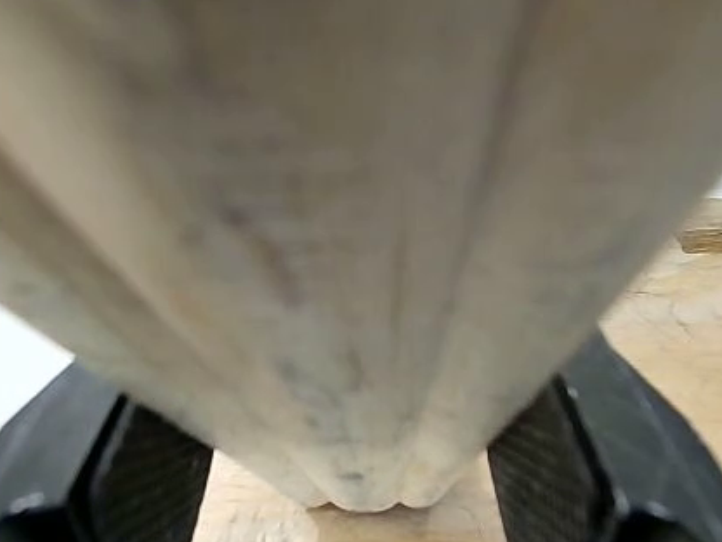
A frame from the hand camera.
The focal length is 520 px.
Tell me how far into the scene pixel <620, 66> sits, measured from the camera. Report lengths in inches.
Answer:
roughly 1.3 inches
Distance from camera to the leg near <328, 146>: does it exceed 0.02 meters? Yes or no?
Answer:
yes
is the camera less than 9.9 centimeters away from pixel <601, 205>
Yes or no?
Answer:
yes
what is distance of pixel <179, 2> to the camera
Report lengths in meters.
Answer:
roughly 0.030 meters
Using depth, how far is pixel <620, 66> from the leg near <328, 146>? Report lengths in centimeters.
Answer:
roughly 2.0 centimeters
